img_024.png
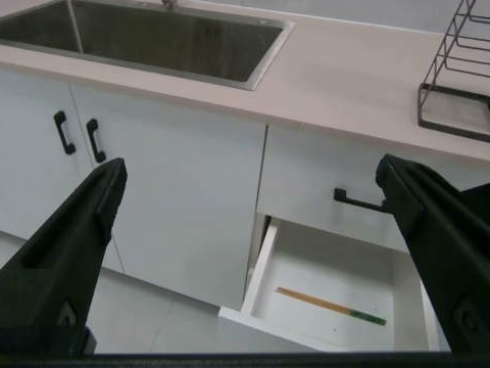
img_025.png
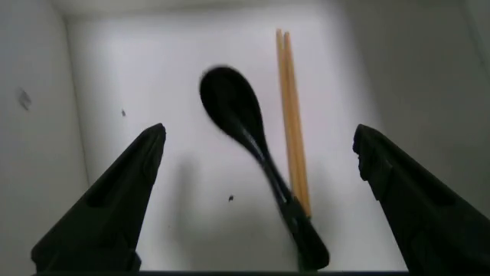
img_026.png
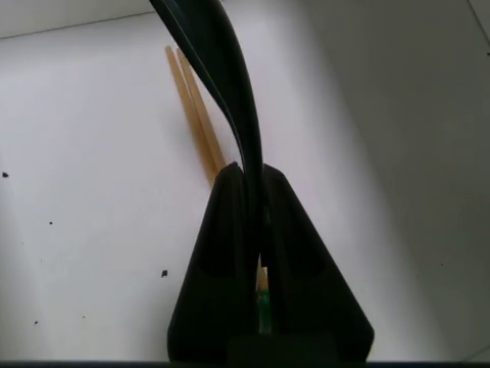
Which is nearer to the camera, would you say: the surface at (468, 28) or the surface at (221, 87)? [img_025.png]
surface at (221, 87)

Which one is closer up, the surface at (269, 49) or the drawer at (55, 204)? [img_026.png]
drawer at (55, 204)

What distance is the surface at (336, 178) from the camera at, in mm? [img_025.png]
211

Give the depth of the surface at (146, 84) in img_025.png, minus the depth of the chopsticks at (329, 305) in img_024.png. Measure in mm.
-547

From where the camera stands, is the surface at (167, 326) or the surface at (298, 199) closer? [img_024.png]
surface at (298, 199)

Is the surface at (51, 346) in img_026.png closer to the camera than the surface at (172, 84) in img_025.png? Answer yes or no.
Yes.

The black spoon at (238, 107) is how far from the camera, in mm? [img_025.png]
203

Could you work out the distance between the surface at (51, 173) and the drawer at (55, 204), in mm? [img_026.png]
19

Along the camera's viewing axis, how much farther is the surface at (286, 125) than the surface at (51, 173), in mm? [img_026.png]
38

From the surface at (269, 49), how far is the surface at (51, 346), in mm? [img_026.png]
223

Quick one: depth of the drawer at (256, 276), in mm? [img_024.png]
628

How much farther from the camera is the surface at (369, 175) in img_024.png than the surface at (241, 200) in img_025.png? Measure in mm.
371

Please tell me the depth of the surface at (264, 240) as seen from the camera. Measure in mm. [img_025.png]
193

